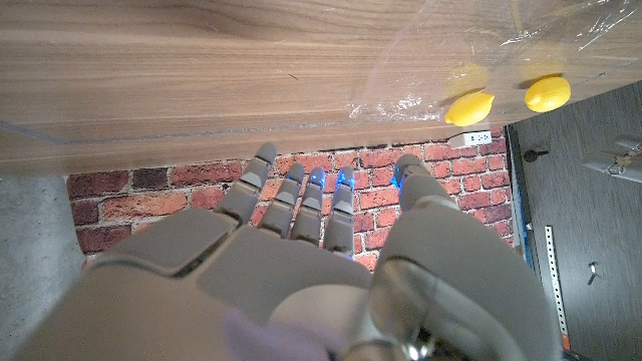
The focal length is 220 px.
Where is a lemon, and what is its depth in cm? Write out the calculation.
Location: (549, 91)
Edges: (543, 79), (552, 108)
Span in the image = √((552 - 543)² + (108 - 79)²) = 30 px
Actual span ≈ 5.6 cm
Distance = focal length · actual span / span in the image = 220 · 5.6 / 30 = 41.1 cm
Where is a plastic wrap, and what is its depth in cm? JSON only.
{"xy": [483, 44], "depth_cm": 29.1}
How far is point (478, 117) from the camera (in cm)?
45.0
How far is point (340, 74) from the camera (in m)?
0.307
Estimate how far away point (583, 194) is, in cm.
154.0
